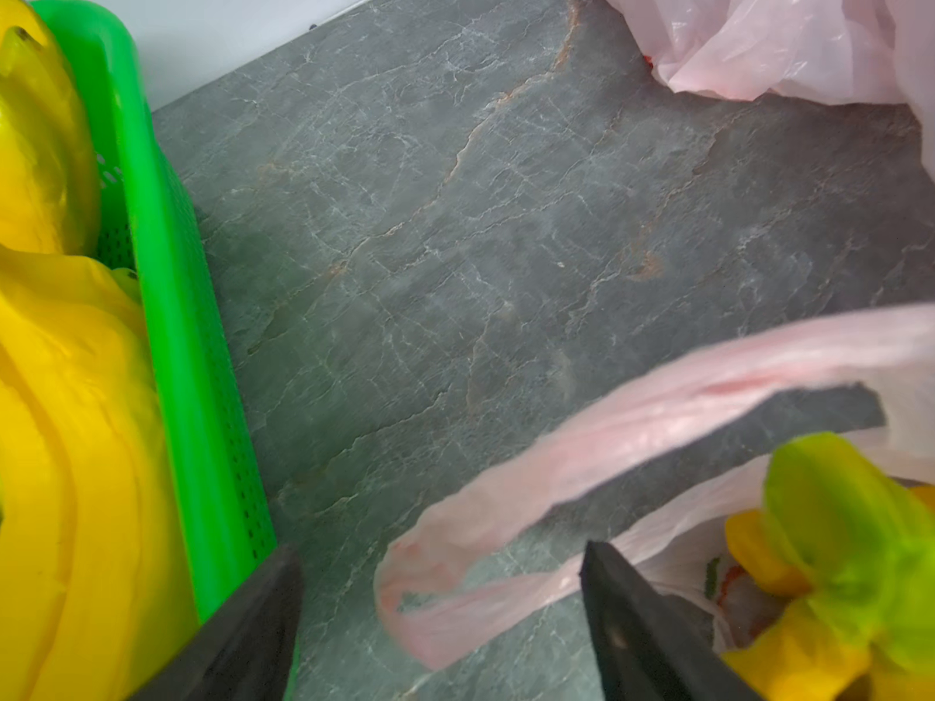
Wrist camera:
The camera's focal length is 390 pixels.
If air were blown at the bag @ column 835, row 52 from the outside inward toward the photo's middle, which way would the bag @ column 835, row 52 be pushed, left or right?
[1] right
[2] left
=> [2] left
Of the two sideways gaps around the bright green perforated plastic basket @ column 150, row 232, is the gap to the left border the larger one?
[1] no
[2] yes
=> [1] no
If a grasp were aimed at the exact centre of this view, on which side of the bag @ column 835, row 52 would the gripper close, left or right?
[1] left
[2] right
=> [1] left
